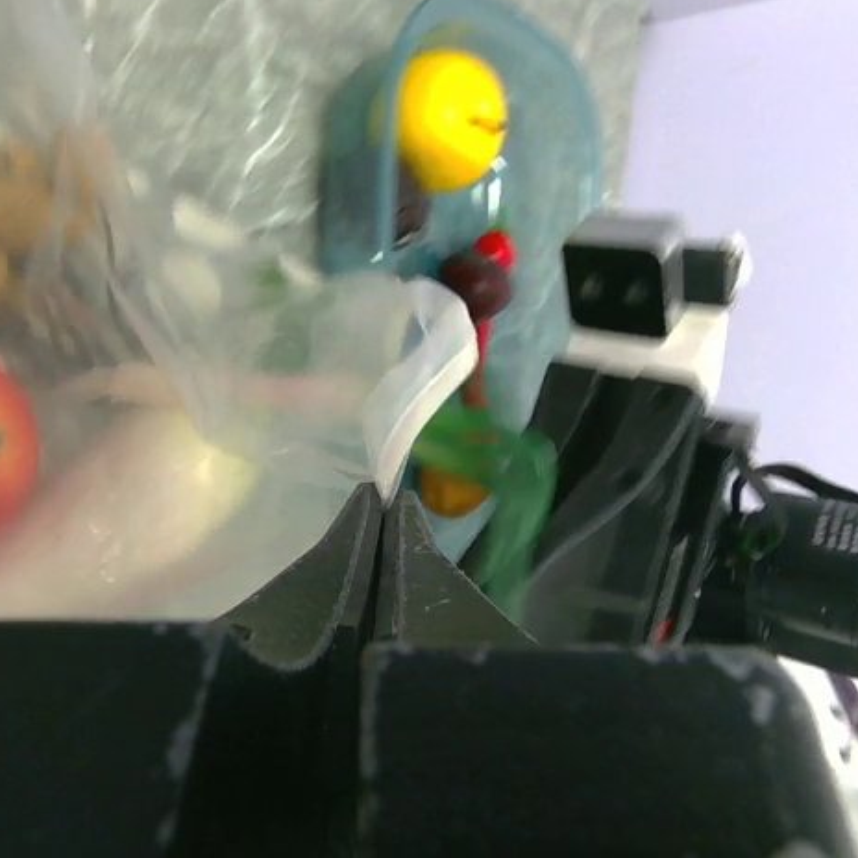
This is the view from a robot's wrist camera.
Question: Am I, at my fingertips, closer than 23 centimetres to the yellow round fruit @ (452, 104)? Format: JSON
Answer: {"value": false}

